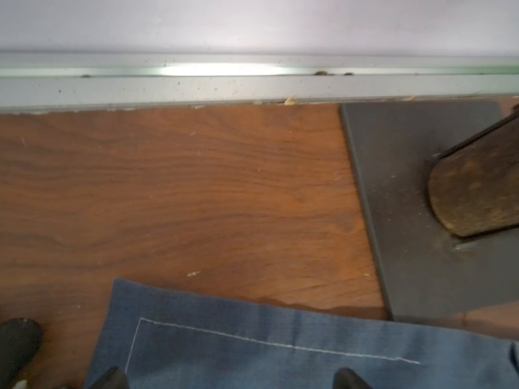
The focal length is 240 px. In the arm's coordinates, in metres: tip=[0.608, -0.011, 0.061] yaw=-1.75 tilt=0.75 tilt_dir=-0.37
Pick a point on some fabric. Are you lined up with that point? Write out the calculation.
Fabric: at (228, 366)
Where the gripper would land if it went straight down: (214, 344)
Gap right in the image ~ 0.008 m
Gap up in the image ~ -0.011 m
Image right, in the arm's axes = (cos(yaw), sin(yaw)) = (cos(-1.75), sin(-1.75)) = (-0.178, -0.984)
Image up, in the arm's axes = (-sin(yaw), cos(yaw)) = (0.984, -0.178)
Move = gap right * image right + gap up * image up = 0.008 * (-0.178, -0.984) + (-0.011) * (0.984, -0.178) = (-0.012, -0.006) m
New position = tip + move = (0.608, -0.011) + (-0.012, -0.006) = (0.596, -0.017) m
Length of the move = sqrt((-0.012)**2 + (-0.006)**2) = 0.013 m
Lined up (within 0.02 m)? 0.013 < 0.02, so yes
